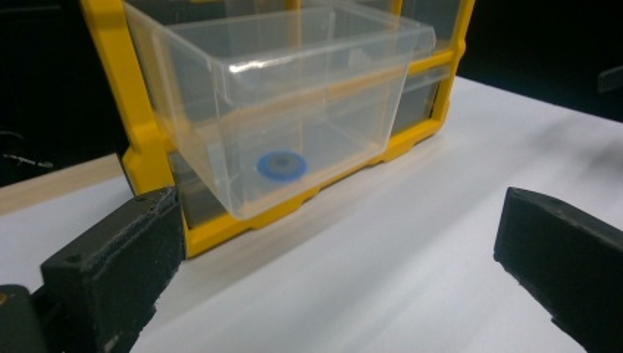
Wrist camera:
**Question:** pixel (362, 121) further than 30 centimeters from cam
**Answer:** no

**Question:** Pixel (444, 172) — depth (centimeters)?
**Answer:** 39.5 centimeters, roughly.

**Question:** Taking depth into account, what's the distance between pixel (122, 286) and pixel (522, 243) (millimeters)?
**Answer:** 94 millimeters

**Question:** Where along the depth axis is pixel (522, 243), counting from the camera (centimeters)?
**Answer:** The depth is 8.2 centimeters.

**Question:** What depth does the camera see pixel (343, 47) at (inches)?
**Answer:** I'd say 5.2 inches.

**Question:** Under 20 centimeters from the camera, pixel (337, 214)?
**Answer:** no

